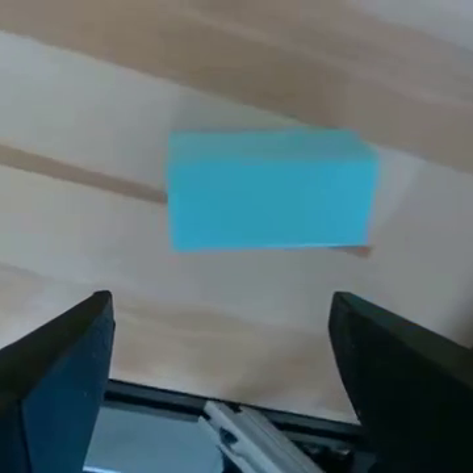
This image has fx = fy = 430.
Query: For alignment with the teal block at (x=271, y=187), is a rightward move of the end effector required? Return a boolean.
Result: true
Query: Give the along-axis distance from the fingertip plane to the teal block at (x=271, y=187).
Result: 17 mm from the fingertips.
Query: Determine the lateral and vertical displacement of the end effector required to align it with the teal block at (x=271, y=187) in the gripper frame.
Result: Go 13 mm right and 28 mm up.
